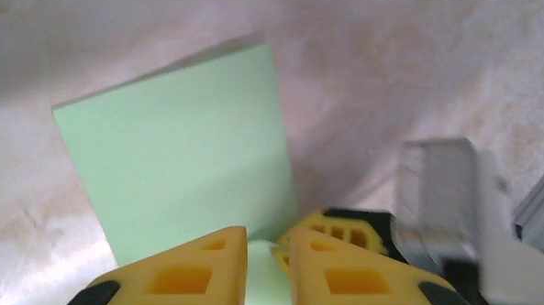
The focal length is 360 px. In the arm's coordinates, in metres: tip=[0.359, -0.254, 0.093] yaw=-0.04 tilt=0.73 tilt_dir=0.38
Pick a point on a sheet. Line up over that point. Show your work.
Sheet: pixel (175, 157)
Where the gripper would land: (149, 166)
Error right in the picture ≈ 0.012 m
Error up in the picture ≈ 0.001 m
Picture right, in the arm's axes = (cos(yaw), sin(yaw)) = (cos(-0.04), sin(-0.04)) = (0.999, -0.040)
Picture up, in the arm's axes = (-sin(yaw), cos(yaw)) = (0.040, 0.999)
Move = error right · picture right + error up · picture up = 0.012 · (0.999, -0.040) + 0.001 · (0.040, 0.999) = (0.012, 0.001) m
Target = tip + move = (0.359, -0.254) + (0.012, 0.001) = (0.371, -0.253) m
Distance to move = √(0.012² + 0.001²) = 0.012 m
Lined up already (within 0.02 m)? 0.012 < 0.02, so yes
